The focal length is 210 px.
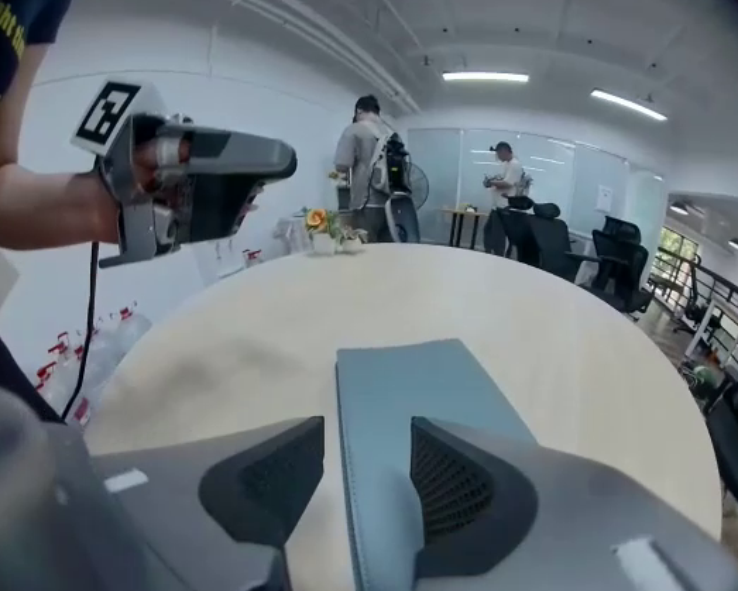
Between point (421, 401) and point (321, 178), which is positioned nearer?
point (421, 401)

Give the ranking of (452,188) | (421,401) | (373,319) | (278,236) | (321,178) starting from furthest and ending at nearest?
(452,188) > (321,178) > (278,236) > (373,319) > (421,401)

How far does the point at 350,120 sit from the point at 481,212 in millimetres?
2855

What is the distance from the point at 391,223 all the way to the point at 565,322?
131.3 cm

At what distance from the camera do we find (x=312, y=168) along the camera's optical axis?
241.1 cm

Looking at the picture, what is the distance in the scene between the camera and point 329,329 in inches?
11.59

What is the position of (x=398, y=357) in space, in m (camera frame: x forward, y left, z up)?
(0.219, -0.032, -0.066)

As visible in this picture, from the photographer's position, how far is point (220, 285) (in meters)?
0.465

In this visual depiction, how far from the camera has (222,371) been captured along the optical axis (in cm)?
21.3

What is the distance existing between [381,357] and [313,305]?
0.185m

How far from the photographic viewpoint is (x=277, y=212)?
212.9 cm

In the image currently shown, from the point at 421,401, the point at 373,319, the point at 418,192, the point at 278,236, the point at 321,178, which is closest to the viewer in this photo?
the point at 421,401

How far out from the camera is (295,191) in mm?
2271

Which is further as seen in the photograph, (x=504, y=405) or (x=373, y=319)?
(x=373, y=319)

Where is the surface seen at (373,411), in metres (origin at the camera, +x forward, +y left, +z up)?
(0.160, -0.003, -0.095)

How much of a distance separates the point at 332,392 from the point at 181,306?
416 millimetres

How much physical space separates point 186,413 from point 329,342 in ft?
0.598

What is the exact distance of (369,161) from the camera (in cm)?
137.0

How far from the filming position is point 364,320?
0.315 m

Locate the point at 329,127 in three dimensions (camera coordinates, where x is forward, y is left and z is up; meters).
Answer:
(2.476, 0.525, 2.263)

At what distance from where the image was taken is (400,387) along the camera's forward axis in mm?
183

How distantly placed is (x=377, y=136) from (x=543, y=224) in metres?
1.422

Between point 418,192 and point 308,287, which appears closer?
point 308,287
